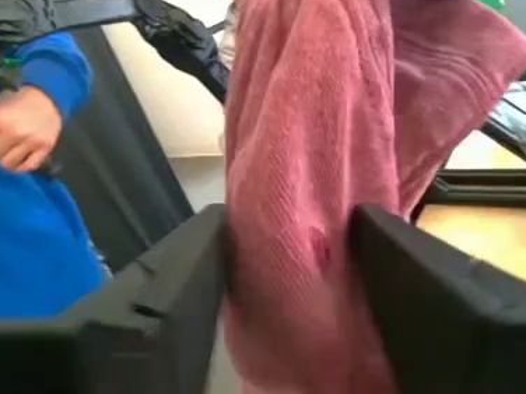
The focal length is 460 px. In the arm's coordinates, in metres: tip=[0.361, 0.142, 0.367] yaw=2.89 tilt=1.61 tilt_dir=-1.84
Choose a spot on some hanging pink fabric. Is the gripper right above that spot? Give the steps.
Hanging pink fabric: at (309, 157)
Going straight down, the gripper lands at: (297, 219)
Gap right in the picture ~ 0.008 m
Gap up in the picture ~ 0.000 m
Picture right, in the arm's axes = (cos(yaw), sin(yaw)) = (cos(2.89), sin(2.89)) = (-0.969, 0.249)
Picture up, in the arm's axes = (-sin(yaw), cos(yaw)) = (-0.249, -0.969)
Move = gap right * picture right + gap up * picture up = 0.008 * (-0.969, 0.249) + 0.000 * (-0.249, -0.969) = (-0.008, 0.002) m
Goal = tip + move = (0.361, 0.142) + (-0.008, 0.002) = (0.353, 0.144) m
Distance to move = sqrt((-0.008)**2 + 0.002**2) = 0.008 m
Lined up (within 0.02 m)? 0.008 < 0.02, so yes
